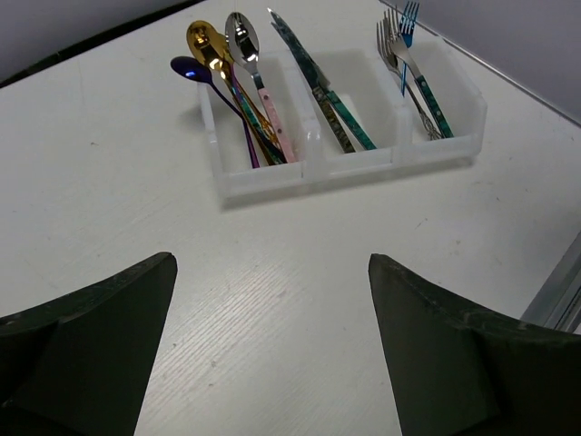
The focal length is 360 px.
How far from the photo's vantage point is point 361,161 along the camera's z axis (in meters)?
0.452

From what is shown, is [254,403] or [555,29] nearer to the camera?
[254,403]

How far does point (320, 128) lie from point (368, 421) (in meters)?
0.319

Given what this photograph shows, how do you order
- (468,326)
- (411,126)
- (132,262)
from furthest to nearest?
(411,126)
(132,262)
(468,326)

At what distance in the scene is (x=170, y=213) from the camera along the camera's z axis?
437 millimetres

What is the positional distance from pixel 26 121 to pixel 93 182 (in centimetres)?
14.5

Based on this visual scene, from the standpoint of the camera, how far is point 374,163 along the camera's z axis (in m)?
0.457

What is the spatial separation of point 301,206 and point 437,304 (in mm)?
371

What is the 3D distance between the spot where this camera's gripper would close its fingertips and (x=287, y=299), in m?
0.261

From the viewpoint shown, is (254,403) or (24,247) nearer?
(254,403)

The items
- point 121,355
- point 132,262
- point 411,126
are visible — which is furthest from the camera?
point 411,126

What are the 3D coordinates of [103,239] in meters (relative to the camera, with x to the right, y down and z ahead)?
(-0.210, 0.021, 0.415)

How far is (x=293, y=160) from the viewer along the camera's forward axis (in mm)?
458

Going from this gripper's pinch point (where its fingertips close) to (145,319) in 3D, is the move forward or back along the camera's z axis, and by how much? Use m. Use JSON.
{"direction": "back", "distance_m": 0.029}

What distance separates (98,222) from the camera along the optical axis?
42.4 cm

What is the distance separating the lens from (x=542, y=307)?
42.0cm

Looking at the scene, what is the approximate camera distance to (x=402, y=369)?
0.109 m

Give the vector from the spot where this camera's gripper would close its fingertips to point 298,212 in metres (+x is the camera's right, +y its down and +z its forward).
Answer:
(0.024, -0.029, 0.304)

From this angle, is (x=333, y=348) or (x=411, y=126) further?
(x=411, y=126)

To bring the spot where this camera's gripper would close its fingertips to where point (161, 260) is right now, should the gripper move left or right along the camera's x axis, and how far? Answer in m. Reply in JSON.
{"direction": "left", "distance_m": 0.041}

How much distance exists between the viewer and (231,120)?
1.686 ft

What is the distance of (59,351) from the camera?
0.075 metres

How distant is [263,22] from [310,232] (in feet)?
1.359

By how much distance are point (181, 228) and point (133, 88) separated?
0.815 feet

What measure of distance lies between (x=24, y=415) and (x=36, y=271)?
0.392 metres

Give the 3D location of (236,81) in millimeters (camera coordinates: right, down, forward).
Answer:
(-61, -181, 459)

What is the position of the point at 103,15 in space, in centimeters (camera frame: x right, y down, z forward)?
(-29.6, -33.6, 57.6)
